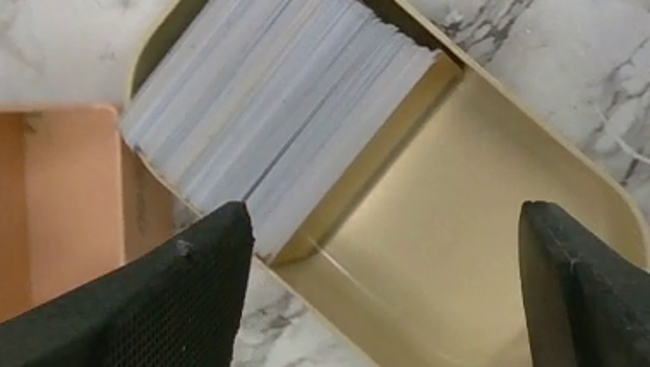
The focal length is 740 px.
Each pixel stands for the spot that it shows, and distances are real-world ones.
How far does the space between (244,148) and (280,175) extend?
0.01 m

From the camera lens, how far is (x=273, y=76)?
9.25 inches

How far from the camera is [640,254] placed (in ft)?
0.84

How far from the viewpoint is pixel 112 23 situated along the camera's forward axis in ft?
1.01

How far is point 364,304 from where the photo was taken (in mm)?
286

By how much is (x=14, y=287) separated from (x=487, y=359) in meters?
0.19

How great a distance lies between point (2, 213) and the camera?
305 millimetres

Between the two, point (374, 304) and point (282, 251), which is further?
point (374, 304)

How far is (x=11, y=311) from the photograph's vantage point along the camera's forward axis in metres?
0.31

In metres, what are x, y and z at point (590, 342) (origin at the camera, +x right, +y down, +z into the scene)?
(0.034, 0.020, 0.092)

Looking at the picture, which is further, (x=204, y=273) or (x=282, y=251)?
(x=282, y=251)

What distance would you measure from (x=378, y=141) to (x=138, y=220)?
0.09m

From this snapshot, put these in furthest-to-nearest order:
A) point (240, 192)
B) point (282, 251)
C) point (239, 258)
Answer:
point (282, 251)
point (240, 192)
point (239, 258)

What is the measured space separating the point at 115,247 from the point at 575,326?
0.24 metres

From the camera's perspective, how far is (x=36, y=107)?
9.98 inches

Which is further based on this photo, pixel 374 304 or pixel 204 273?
pixel 374 304

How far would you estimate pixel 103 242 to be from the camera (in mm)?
315

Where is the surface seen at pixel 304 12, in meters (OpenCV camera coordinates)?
(-0.006, -0.053, 0.231)

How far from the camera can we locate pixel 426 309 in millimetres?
291

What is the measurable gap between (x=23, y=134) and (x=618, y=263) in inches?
10.56

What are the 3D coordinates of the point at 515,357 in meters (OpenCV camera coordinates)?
(0.074, 0.067, 0.285)

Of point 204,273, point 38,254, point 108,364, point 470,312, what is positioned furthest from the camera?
point 38,254

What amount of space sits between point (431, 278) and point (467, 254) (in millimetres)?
17
